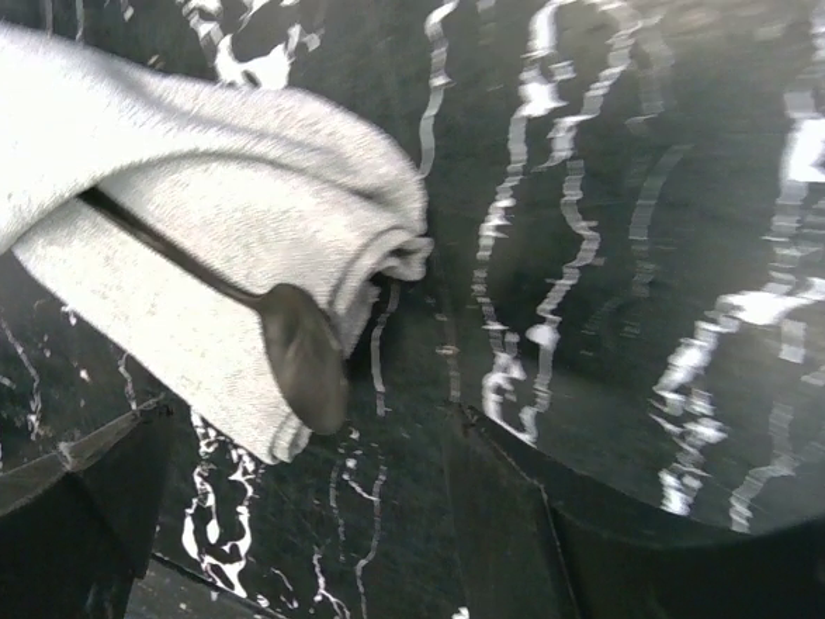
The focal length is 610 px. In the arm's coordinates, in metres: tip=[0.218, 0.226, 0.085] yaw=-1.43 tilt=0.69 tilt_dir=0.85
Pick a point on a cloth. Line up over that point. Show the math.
Cloth: at (21, 118)
Going straight down, the gripper lands at: (411, 327)
Offset right in the image ≈ -0.130 m
Offset up in the image ≈ 0.068 m
Image right, in the arm's axes = (cos(yaw), sin(yaw)) = (cos(-1.43), sin(-1.43)) = (0.140, -0.990)
Image up, in the arm's axes = (-sin(yaw), cos(yaw)) = (0.990, 0.140)
Move = offset right · image right + offset up · image up = -0.130 · (0.140, -0.990) + 0.068 · (0.990, 0.140) = (0.049, 0.138) m
Goal = tip + move = (0.218, 0.226) + (0.049, 0.138) = (0.267, 0.364) m
Distance to move = √(0.049² + 0.138²) = 0.146 m
Lined up to begin with (within 0.02 m)? 0.146 ≥ 0.02, so no
